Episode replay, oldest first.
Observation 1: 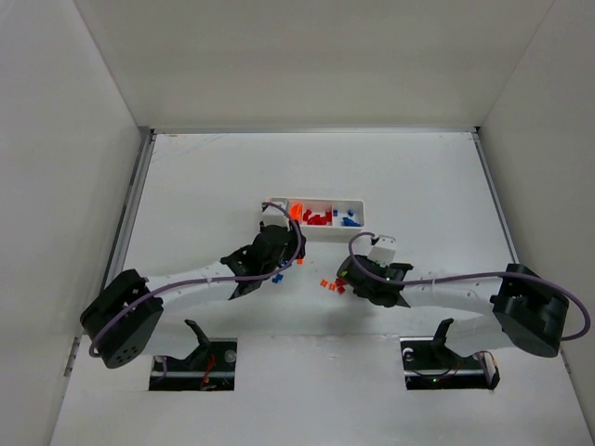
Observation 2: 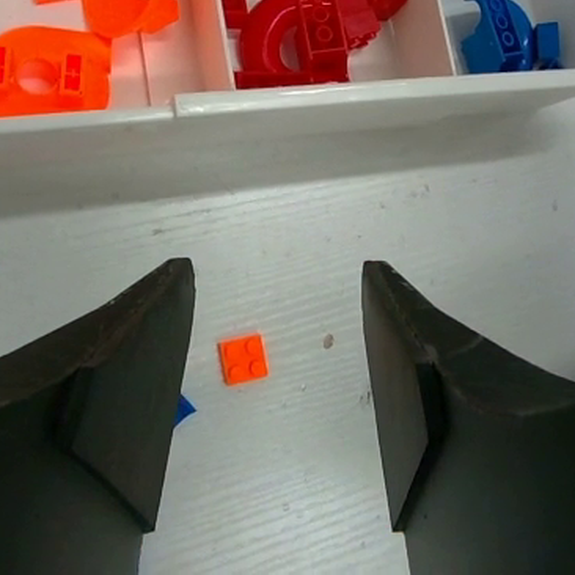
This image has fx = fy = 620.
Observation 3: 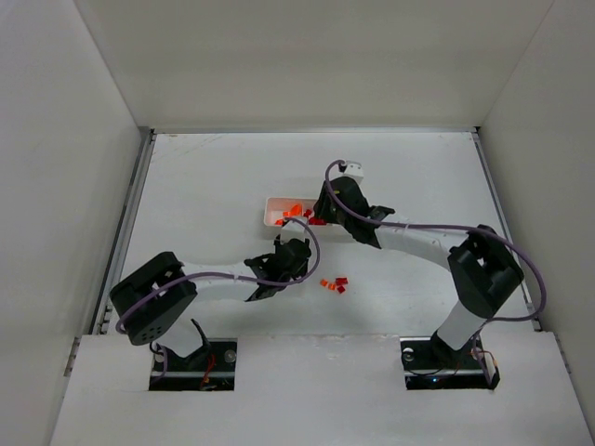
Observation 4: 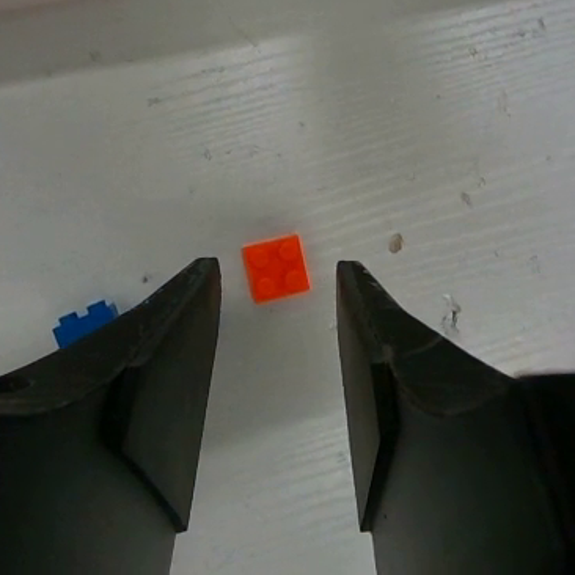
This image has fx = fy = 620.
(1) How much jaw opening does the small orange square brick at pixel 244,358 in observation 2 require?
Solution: Around 1.7 centimetres.
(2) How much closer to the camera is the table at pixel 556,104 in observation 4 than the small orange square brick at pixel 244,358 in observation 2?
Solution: 4.6 centimetres.
